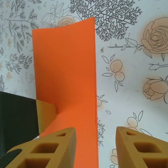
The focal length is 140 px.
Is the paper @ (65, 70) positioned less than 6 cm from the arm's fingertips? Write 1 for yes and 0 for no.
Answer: 0
